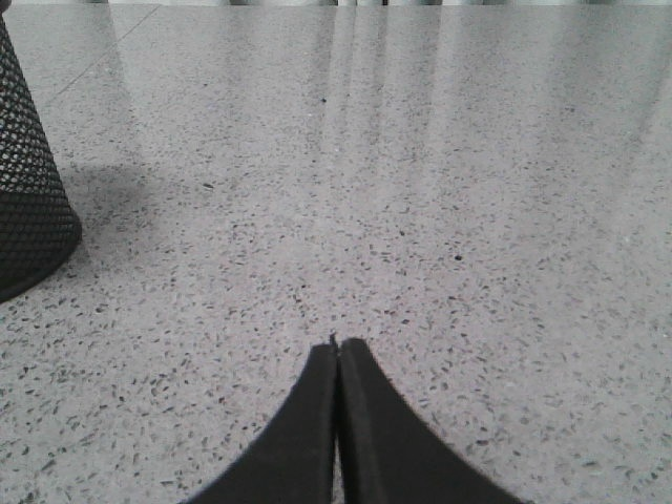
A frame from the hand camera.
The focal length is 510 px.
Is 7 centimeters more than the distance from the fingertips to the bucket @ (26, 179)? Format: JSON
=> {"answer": false}
